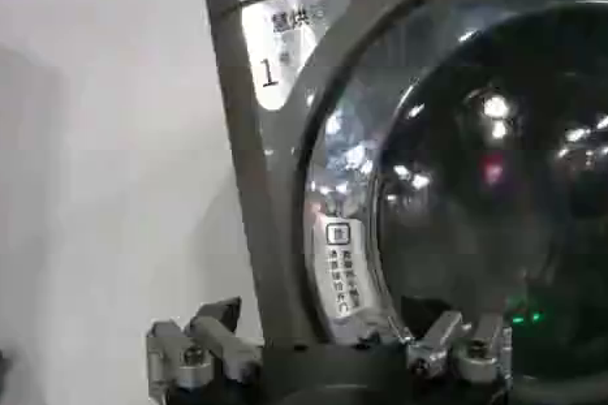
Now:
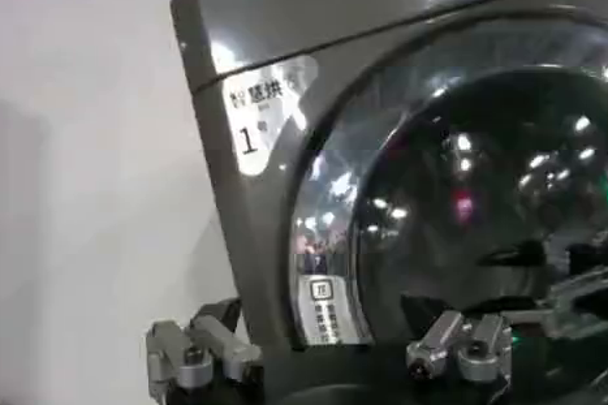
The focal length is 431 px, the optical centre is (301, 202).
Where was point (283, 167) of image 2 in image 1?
[304, 103]
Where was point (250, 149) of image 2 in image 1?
[270, 81]
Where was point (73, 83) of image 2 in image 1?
[91, 34]
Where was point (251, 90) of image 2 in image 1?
[276, 18]
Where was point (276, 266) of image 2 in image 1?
[289, 209]
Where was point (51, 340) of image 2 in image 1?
[55, 292]
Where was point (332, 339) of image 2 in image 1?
[344, 287]
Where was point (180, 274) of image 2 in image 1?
[187, 235]
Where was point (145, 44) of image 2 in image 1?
out of view
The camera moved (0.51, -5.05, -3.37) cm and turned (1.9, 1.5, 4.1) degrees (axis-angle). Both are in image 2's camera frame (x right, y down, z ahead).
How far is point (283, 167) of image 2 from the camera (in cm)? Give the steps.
Match in image 1: (304, 103)
Lens distortion: small
Corrected for the turn = (304, 103) rotated by (-1.9, -1.5, -4.1) degrees = (286, 118)
Disparity in y = 118 - 167 = -49 px
Pixels from centre = 118 - 202 = -84 px
Depth = (focal length × move down - pixels from centre × move ahead) / disparity = (431 × (-5.05) - (-84) × (-3.37)) / (-49) = (-2176.55 - 283.08) / (-49) = -2459.63 / (-49) = 50.2 cm
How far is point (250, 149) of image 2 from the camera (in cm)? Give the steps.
Match in image 1: (270, 81)
Lens distortion: small
Corrected for the turn = (270, 81) rotated by (-1.9, -1.5, -4.1) degrees = (251, 99)
Disparity in y = 99 - 149 = -50 px
Pixels from centre = 99 - 202 = -103 px
Depth = (focal length × move down - pixels from centre × move ahead) / disparity = (431 × (-5.05) - (-103) × (-3.37)) / (-50) = (-2176.55 - 347.11) / (-50) = -2523.66 / (-50) = 50.5 cm
